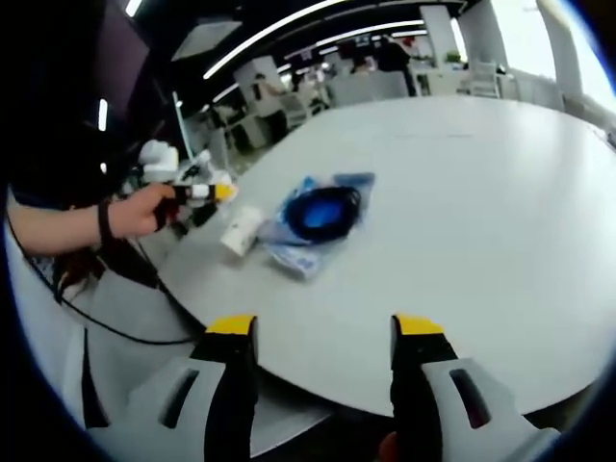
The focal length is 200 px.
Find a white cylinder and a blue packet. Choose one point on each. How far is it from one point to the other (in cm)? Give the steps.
White cylinder: at (241, 231), depth ≈ 31.3 cm
Blue packet: at (318, 226), depth ≈ 29.7 cm
Gap across the image ≈ 12.4 cm
Depth gap = 31.3 − 29.7 = 1.6 cm
Total distance = √(gap across the image² + depth gap²) = √(12.4² + 1.6²) = 12.5 cm
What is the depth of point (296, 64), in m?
2.91
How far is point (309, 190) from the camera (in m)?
0.36
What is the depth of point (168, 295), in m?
0.35
